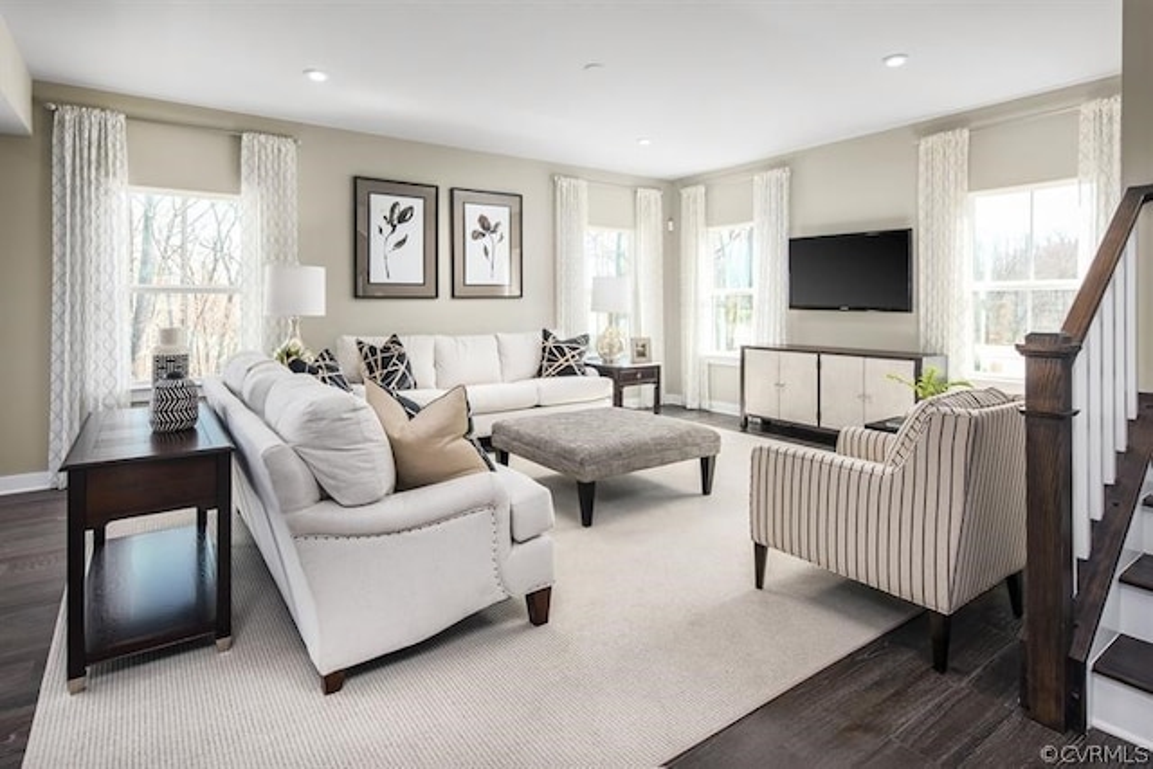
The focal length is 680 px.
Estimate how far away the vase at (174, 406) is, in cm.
253.9
